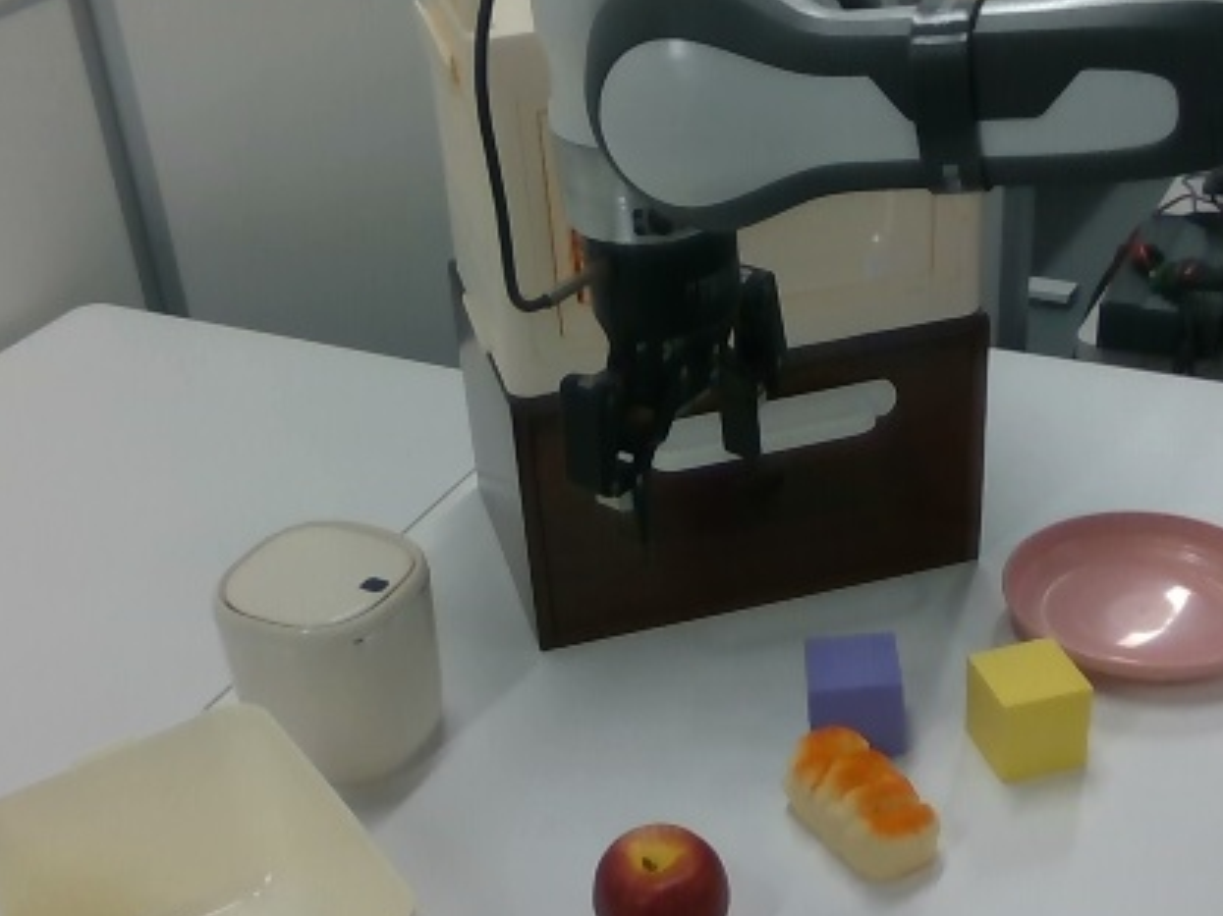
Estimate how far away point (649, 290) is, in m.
0.84
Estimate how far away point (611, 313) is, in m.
0.86
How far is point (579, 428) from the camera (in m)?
0.86
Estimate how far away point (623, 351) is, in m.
0.87
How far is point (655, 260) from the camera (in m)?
0.83
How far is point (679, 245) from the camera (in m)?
0.83
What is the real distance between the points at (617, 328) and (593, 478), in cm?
7.4
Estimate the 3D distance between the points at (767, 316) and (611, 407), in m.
0.12
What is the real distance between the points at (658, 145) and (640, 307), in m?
0.18
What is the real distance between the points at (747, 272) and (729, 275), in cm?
7.3
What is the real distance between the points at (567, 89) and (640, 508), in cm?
21.6
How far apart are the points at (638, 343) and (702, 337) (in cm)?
5.0
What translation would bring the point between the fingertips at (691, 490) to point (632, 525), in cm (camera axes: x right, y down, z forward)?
-3.2, 1.9, -4.2
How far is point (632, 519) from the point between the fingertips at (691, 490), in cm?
5.6
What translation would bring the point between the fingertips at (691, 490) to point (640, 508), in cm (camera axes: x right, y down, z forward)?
-2.8, 1.0, -4.8
